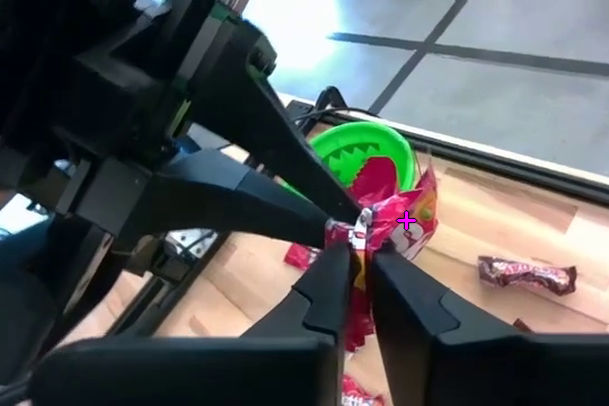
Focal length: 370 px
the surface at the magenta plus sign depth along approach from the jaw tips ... 10 mm
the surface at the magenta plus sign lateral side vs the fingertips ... Right
